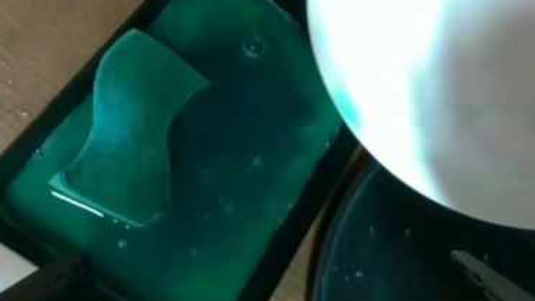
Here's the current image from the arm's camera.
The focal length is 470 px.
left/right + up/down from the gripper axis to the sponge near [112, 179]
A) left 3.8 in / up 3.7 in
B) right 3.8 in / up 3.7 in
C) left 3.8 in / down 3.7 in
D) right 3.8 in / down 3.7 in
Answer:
C) left 3.8 in / down 3.7 in
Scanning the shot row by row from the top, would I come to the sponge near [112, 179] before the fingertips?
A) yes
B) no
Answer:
A) yes
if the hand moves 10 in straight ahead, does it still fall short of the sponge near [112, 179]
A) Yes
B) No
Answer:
B) No
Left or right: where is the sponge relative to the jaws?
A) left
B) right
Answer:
A) left
